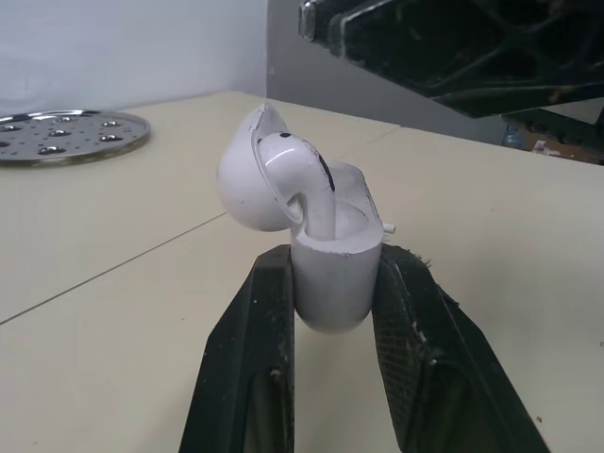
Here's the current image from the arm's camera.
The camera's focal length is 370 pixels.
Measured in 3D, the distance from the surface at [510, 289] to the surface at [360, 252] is 18.5cm.
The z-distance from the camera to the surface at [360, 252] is 7.4cm.
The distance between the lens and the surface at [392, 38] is 6.2cm.
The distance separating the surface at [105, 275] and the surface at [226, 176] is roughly 17.3cm.
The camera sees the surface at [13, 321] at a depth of 17.4cm.
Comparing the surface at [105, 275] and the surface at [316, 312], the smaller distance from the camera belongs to the surface at [316, 312].
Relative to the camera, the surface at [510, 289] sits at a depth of 21.8cm.
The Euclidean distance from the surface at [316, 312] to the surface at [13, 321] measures 17.0cm.
